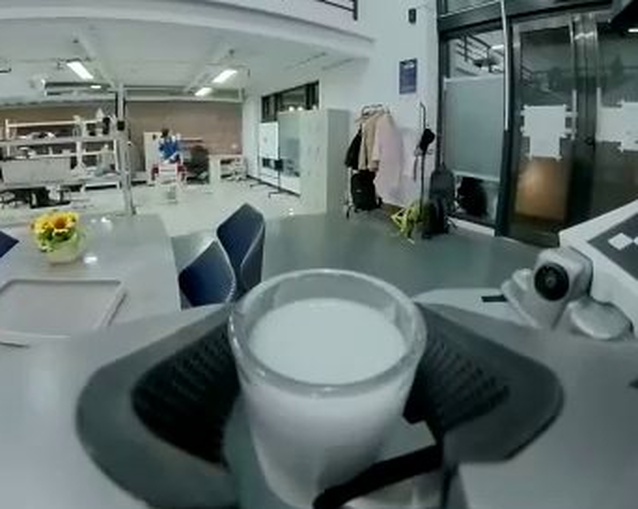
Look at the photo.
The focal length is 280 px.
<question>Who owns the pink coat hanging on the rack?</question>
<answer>Can't tell from the photo</answer>
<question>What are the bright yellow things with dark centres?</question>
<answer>They are sunflowers in a small pot.</answer>
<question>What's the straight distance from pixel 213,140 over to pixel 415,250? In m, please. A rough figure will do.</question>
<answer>5.3 metres</answer>
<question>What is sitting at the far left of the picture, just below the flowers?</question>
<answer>A light-coloured tray</answer>
